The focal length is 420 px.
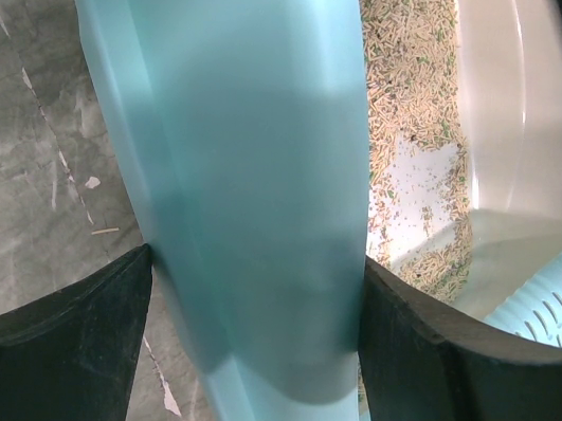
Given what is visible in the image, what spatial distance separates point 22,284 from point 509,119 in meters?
0.366

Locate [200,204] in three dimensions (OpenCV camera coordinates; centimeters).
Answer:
(-2.4, -0.2, 12.3)

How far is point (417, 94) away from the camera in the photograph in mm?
329

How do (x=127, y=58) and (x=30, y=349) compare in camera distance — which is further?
(x=127, y=58)

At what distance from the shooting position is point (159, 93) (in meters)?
0.115

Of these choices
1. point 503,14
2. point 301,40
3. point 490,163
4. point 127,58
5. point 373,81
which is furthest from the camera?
point 490,163

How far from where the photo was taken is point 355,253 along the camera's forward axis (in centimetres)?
12.1

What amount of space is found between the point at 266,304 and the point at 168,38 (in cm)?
7.8

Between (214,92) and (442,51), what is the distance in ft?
0.963

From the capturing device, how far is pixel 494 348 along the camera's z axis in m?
0.066

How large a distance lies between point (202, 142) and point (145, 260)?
1.90 inches

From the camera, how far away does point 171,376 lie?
246 millimetres

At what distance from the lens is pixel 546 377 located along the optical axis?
46mm

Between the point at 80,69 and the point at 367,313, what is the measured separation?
0.587 ft

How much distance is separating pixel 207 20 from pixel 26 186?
14.7cm

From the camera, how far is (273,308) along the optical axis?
0.123m

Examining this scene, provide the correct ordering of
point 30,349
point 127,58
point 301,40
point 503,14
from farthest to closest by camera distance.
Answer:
point 503,14, point 127,58, point 301,40, point 30,349

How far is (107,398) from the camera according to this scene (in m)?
0.105

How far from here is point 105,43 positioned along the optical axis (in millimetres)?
113

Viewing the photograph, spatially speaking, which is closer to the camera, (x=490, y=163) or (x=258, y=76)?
(x=258, y=76)

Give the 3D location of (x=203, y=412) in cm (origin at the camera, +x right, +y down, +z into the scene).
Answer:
(-4.9, 12.8, 26.1)

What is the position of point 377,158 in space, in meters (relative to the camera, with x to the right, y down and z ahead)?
(0.072, -0.039, 0.312)
